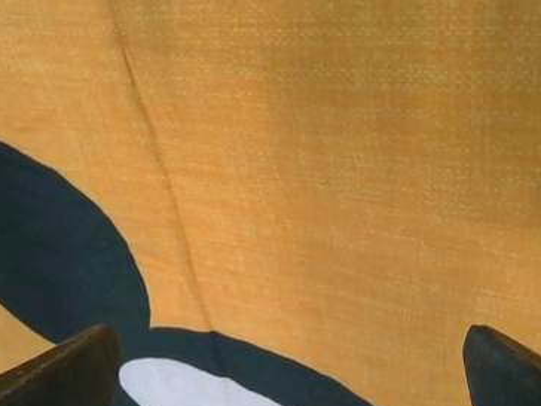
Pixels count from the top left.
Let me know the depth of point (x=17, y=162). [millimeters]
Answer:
Estimated at 264 mm.
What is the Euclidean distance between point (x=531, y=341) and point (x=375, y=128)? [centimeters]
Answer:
My estimate is 9.3 cm.
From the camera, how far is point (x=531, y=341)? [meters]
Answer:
The camera is 0.192 m from point (x=531, y=341).
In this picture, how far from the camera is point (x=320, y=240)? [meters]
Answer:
Its depth is about 0.210 m.
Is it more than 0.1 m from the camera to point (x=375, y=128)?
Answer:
yes
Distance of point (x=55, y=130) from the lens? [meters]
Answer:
About 0.241 m.
